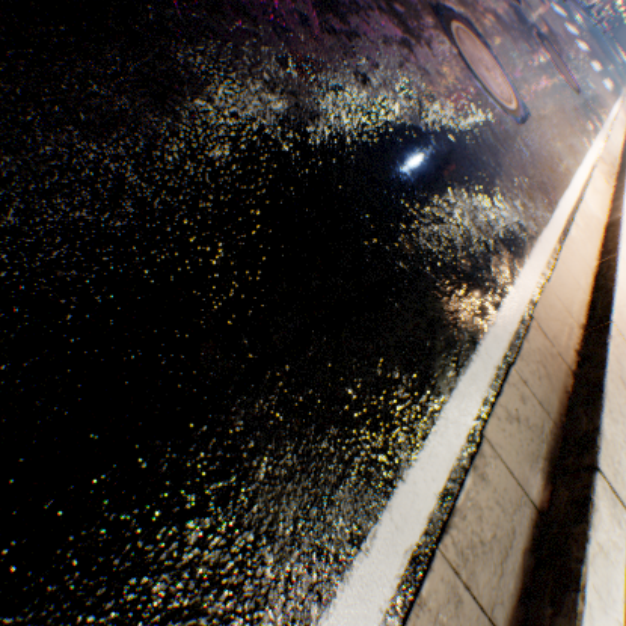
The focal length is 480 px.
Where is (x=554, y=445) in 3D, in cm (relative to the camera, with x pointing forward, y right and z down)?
(217, 108, 59)

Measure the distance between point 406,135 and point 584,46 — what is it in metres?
19.1

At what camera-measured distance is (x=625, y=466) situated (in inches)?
82.9

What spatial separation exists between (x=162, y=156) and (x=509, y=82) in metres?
4.99

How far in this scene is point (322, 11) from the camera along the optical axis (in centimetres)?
258

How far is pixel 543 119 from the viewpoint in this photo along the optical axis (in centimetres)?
549

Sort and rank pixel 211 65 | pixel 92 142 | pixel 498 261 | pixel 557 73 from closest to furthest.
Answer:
1. pixel 92 142
2. pixel 211 65
3. pixel 498 261
4. pixel 557 73

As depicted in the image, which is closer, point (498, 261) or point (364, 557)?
point (364, 557)

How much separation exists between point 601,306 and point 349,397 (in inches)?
100

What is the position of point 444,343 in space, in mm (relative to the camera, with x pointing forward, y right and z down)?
(1967, 538, 118)

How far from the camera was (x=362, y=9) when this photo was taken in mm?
3024

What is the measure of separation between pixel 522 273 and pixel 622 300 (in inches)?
40.1

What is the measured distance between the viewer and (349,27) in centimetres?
274

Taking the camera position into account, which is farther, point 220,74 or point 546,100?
point 546,100

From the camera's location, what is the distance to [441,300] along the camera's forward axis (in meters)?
2.10

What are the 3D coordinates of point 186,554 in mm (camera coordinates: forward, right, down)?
(993, -251, 478)

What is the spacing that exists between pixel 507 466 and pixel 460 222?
1316 millimetres

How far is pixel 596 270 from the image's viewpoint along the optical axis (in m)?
3.91

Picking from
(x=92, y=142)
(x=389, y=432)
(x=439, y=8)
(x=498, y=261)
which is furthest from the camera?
(x=439, y=8)

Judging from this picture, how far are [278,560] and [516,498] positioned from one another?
1094mm

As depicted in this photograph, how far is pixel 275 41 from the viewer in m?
2.10

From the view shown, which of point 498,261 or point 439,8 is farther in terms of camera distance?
point 439,8

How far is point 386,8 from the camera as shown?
3.37 meters
